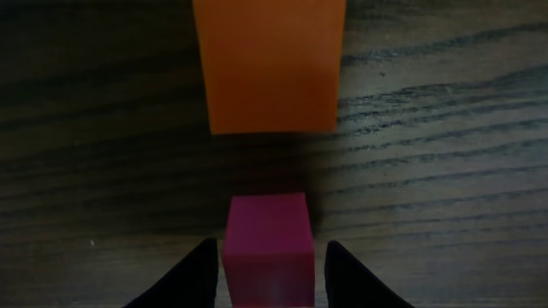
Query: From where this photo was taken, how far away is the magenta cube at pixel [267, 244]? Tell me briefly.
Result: The depth is 3.0 inches.
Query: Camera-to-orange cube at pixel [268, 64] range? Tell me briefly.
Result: The depth is 1.9 inches.
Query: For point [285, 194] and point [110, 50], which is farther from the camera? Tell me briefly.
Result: The more distant is point [285, 194].
